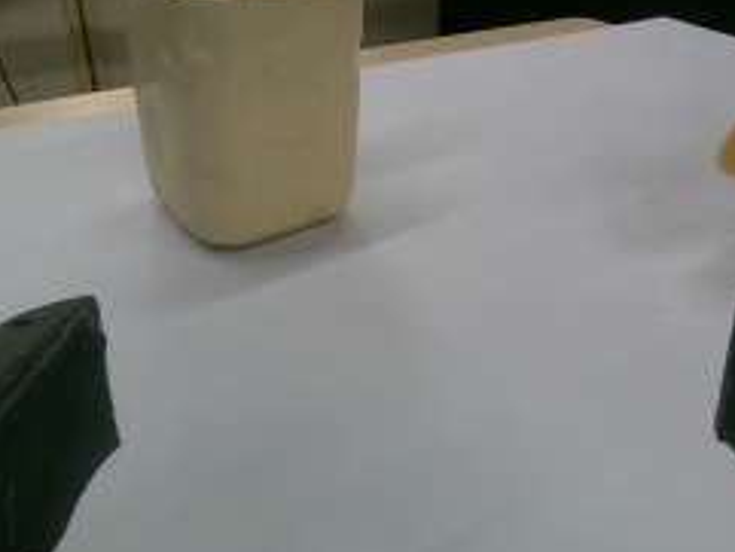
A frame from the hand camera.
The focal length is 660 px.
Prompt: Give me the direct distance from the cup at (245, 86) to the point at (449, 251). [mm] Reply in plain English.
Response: A string stretched from the cup at (245, 86) to the point at (449, 251) would measure 116 mm.

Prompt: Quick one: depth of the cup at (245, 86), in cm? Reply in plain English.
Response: The cup at (245, 86) lies at roughly 24.8 cm from the camera.

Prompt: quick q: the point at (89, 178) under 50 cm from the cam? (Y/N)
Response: Y.

